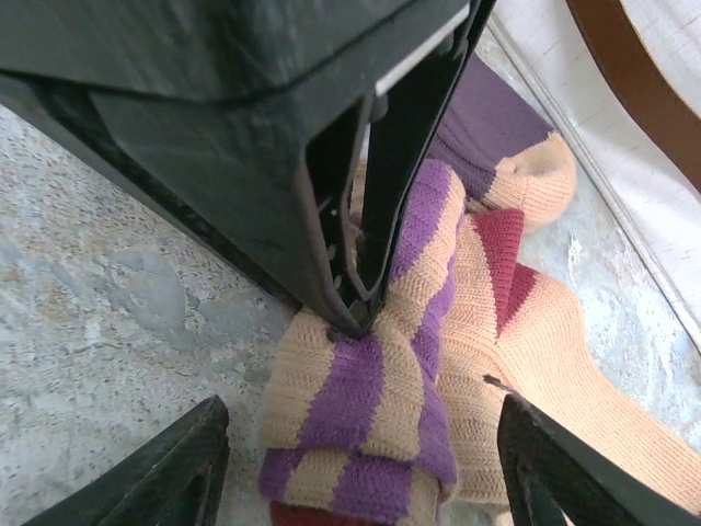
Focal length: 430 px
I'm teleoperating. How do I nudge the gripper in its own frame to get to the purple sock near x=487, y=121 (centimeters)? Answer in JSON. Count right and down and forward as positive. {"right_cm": 5.3, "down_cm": -4.8, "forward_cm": 12.0}
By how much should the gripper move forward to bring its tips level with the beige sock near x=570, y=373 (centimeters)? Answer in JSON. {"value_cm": 5.0}
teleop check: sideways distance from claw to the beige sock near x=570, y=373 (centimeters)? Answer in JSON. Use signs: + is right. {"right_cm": 7.4}
